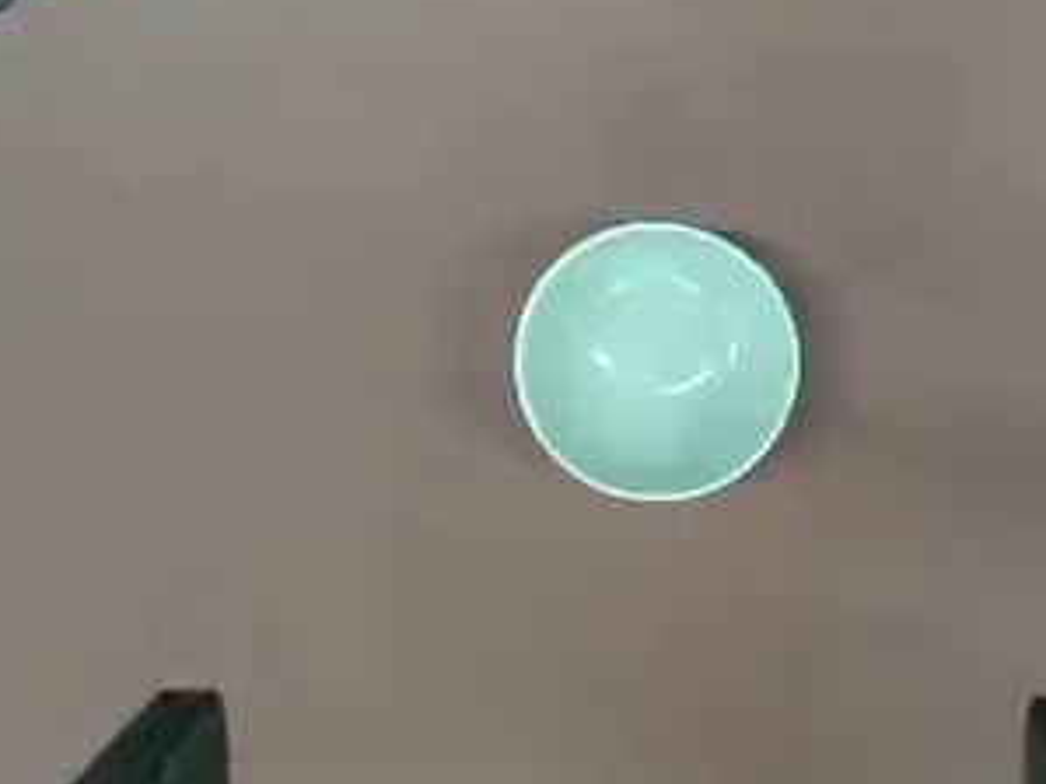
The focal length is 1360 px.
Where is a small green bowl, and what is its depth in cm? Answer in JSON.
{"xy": [655, 344], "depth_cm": 62.3}
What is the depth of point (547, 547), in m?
0.643
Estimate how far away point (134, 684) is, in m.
0.653
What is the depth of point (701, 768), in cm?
65.6
